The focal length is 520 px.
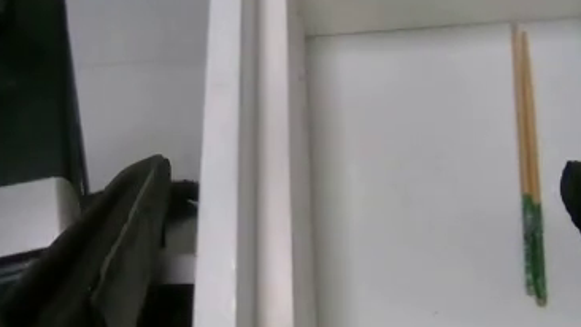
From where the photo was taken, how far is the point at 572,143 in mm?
381

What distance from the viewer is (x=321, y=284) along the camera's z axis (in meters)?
0.369

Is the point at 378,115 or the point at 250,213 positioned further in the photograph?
the point at 378,115

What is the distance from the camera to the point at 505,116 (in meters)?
0.401

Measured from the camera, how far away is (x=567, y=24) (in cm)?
42.8

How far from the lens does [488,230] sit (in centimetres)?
36.5

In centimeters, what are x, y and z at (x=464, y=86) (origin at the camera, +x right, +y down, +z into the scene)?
(14.4, -6.3, 41.9)

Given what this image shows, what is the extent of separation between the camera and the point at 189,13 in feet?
3.190

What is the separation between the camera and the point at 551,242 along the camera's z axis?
0.352m

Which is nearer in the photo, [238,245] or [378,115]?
[238,245]

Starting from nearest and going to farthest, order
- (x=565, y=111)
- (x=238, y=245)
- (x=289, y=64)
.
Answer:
(x=238, y=245), (x=289, y=64), (x=565, y=111)

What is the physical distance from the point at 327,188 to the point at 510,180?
139 millimetres

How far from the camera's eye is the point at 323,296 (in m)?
0.365

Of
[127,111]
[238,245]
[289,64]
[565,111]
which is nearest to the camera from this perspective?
[238,245]

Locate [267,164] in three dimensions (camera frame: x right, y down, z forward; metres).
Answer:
(-0.011, 0.001, 0.263)

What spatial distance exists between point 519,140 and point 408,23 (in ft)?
0.443

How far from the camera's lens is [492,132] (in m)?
0.397

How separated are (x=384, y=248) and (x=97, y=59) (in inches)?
30.17

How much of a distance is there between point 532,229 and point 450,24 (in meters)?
0.188

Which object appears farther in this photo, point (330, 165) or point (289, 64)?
point (330, 165)

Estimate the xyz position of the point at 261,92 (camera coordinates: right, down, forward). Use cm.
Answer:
(-1.5, -3.7, 28.1)

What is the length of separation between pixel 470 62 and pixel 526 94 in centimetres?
5.3

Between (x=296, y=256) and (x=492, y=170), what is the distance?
0.201 metres
